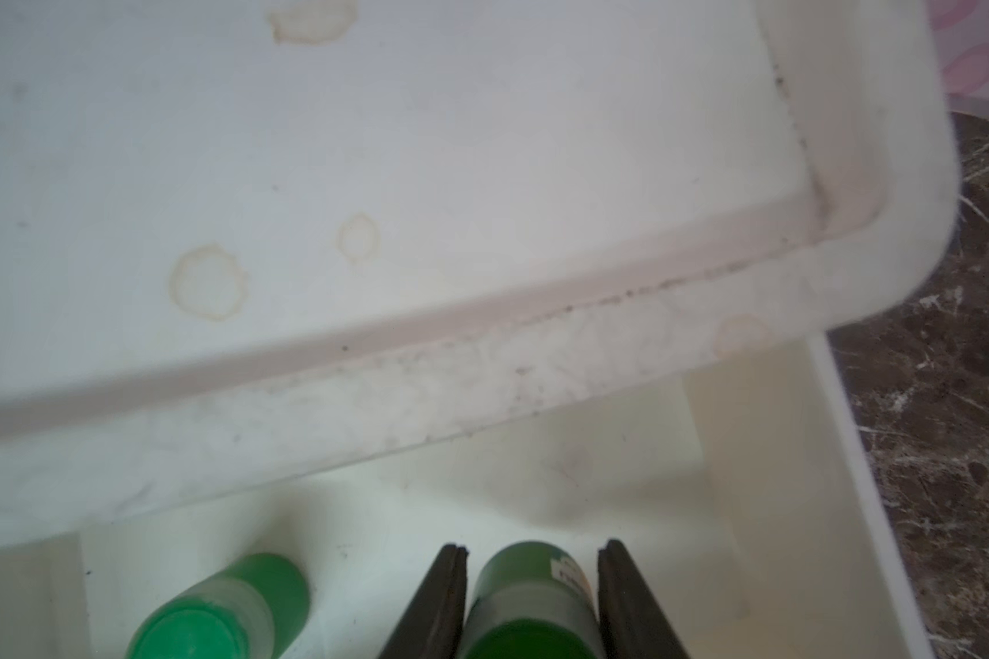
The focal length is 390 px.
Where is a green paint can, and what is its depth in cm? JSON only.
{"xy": [530, 643], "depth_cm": 6.5}
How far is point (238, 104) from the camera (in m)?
0.081
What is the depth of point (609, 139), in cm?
8.4
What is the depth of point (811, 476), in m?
0.101
